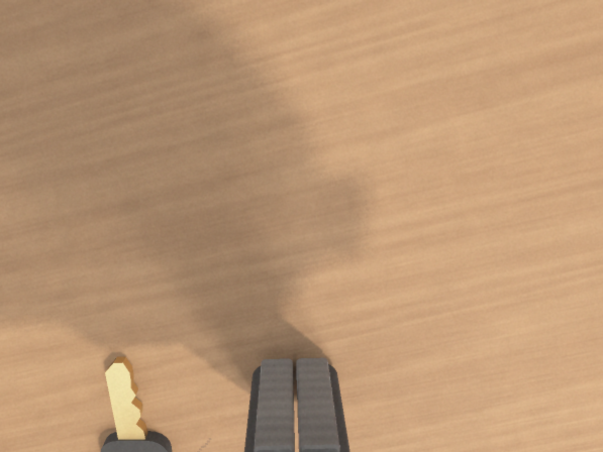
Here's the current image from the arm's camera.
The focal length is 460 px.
- Determine the vertical component, in the gripper camera image, of the key's offset from the gripper's pointing line. (Unit: centimetres) Answer in JSON. Positive means down.
- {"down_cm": 1.7}
- Relative to the gripper, is the key on the left? Answer in JSON.
- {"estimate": true}
